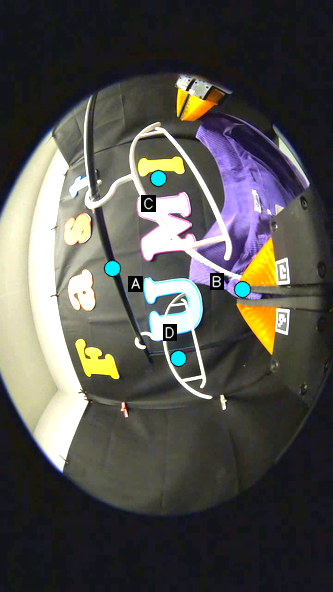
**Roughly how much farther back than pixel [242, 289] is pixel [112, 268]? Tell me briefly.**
Something like 118 millimetres.

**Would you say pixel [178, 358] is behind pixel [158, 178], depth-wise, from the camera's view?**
Yes.

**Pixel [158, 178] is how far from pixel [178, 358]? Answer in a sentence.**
I'd say 906 millimetres.

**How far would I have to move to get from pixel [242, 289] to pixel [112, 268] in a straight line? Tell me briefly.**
Just about 224 millimetres.

